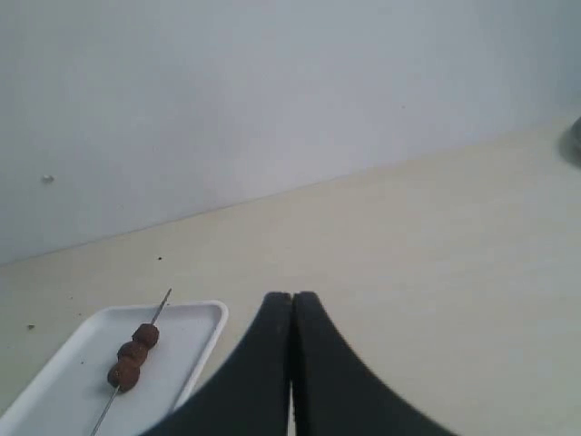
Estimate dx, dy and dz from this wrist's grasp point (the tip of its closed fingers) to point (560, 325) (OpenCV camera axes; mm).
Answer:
(200, 59, 215)

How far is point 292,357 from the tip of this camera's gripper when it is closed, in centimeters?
2.0

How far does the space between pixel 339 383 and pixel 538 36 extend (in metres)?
0.633

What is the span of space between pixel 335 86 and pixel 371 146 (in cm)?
10.4

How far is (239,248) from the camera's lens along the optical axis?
1.900 feet

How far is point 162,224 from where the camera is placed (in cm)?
72.5

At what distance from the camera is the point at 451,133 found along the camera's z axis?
63.9 cm

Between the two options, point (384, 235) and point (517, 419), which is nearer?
point (517, 419)

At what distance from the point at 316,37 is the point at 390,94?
0.127 metres

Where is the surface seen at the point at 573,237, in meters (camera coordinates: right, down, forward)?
(0.259, 0.034, 0.412)

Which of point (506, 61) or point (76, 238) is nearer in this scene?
point (506, 61)

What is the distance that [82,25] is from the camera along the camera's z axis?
0.598 meters

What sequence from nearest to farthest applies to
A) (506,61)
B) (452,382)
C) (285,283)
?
(452,382)
(285,283)
(506,61)

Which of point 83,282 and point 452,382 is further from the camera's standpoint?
point 83,282

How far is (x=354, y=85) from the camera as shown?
2.014 feet

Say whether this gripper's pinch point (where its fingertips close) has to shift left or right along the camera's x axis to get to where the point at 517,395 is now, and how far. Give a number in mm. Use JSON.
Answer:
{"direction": "right", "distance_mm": 150}

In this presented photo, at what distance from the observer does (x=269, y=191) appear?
69.7cm

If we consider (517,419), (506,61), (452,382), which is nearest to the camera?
(517,419)

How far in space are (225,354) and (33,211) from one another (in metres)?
0.501

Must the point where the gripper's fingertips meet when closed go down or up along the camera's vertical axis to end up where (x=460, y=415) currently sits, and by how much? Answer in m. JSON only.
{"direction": "down", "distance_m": 0.109}

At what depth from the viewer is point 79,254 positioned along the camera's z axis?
721mm

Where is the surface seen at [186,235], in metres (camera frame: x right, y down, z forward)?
(-0.151, 0.052, 0.660)

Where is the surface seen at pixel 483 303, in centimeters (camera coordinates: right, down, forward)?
(16.1, 8.6, 37.5)

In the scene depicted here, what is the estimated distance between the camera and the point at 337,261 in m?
0.488

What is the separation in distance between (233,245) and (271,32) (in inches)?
11.18

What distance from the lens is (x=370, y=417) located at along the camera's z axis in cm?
6.5

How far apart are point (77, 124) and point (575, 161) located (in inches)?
25.99
